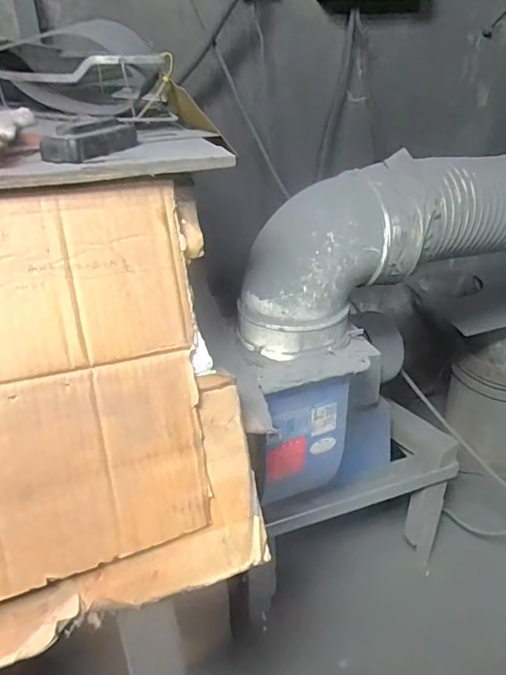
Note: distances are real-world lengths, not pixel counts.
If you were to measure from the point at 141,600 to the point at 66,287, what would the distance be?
0.962ft

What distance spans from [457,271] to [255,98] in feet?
2.963

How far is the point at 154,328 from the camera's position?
46.8 centimetres

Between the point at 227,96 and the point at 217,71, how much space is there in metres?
0.058

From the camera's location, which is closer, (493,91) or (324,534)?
(324,534)

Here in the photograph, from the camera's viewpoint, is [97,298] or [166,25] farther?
[166,25]

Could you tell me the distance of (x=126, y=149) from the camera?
20.11 inches

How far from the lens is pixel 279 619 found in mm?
1130

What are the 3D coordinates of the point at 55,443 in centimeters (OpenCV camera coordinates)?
(-16.8, 9.0, 42.3)

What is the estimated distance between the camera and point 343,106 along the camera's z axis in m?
1.298

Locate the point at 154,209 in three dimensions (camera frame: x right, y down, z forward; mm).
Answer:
(-92, -120, 470)

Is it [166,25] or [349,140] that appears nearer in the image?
[166,25]

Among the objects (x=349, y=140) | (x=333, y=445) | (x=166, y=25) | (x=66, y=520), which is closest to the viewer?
(x=66, y=520)

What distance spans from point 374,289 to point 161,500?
4.312ft

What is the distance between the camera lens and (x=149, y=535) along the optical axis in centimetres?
45.6

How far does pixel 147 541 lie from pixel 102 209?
30.7 cm

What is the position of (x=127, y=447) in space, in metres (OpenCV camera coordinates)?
(-0.113, 0.098, 0.447)

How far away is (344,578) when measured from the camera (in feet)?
3.889

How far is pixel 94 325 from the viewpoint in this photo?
44.4 cm

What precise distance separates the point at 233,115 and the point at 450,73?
629 millimetres

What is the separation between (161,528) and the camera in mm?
461

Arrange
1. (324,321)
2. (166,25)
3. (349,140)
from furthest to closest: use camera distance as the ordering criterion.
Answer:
(349,140) > (166,25) > (324,321)

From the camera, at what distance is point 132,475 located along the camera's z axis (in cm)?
44.9
